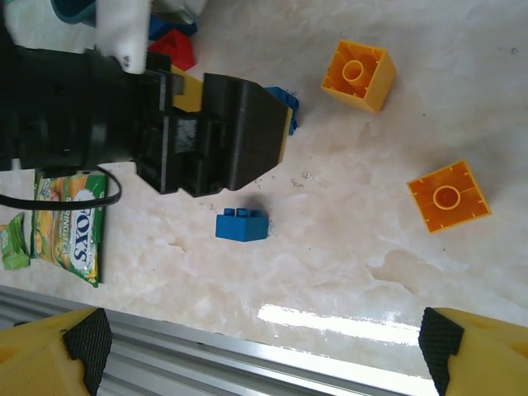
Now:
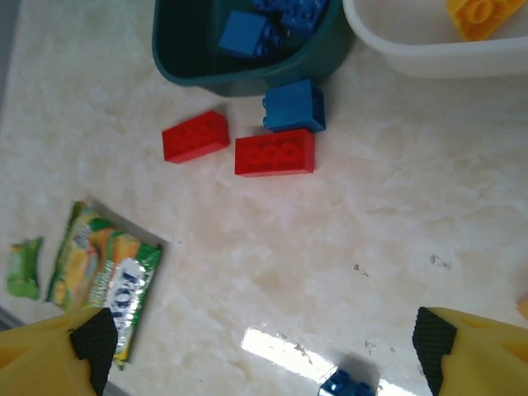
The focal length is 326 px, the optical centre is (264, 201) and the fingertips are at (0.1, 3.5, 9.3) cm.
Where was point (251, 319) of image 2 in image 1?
[178, 204]
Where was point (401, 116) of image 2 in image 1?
out of view
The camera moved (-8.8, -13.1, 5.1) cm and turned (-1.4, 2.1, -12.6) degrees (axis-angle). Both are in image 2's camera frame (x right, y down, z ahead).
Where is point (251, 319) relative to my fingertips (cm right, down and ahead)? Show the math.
Same point in image 1: (178, 204)
Lens distortion: small
Without the rotation = (178, 204) rotated by (1.4, -2.1, 12.6) degrees = (167, 176)
Parallax in y = 176 - 319 = -143 px
Pixels from centre = 176 - 201 = -25 px
Depth = (focal length * move down - pixels from centre * move ahead) / parallax = (326 * (-13.1) - (-25) * 5.1) / (-143) = (-4270.6 - (-127.5)) / (-143) = -4143.1 / (-143) = 29.0 cm
Right of the camera = (x - centre x) * depth / focal length = (251 - 264) * 29.0 / 326 = -1.2 cm
Down from the camera = (y - centre y) * depth / focal length = (319 - 201) * 29.0 / 326 = 10.5 cm
From the fingertips = (right, down, depth) - fingertips = (-1.2, 10.5, 29.0) - (0.1, 3.5, 9.3) = (-1.3, 7.0, 19.7) cm
Would closing now pinch that exact spot? no
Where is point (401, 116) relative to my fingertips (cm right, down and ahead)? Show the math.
Same point in image 1: out of view, so can't triangulate
Depth ≈ 23.7 cm
Right of the camera = (x - centre x) * depth / focal length = (401 - 264) * 23.7 / 326 = 10.0 cm
Down from the camera = (y - centre y) * depth / focal length = (116 - 201) * 23.7 / 326 = -6.2 cm
From the fingertips = (right, down, depth) - fingertips = (10.0, -6.2, 23.7) - (0.1, 3.5, 9.3) = (9.9, -9.7, 14.4) cm
Would closing now pinch that exact spot? no
